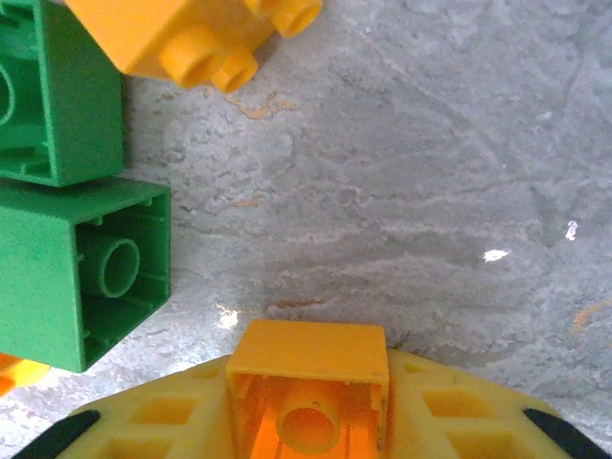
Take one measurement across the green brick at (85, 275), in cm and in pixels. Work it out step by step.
Actual size ~ 3.8 cm
Edges: (85, 184), (85, 369)
Size in pixels = 369 - 184 = 185 px
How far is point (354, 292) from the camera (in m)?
0.09
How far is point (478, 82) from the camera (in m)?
0.07
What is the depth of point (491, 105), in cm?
7.2
